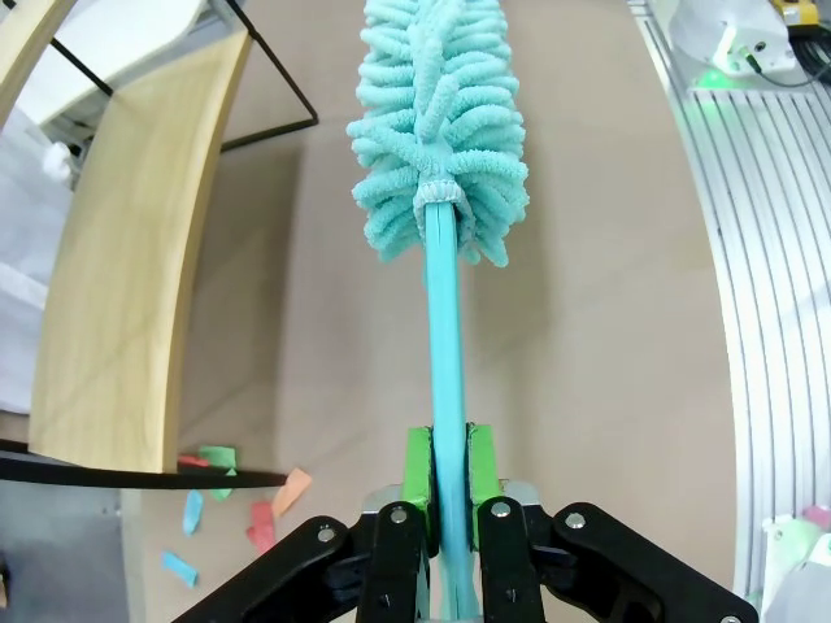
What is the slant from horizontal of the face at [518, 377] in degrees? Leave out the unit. 0
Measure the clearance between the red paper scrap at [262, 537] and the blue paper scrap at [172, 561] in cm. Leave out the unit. 9
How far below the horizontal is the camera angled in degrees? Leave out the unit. 67
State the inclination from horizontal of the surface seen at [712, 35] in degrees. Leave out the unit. 76
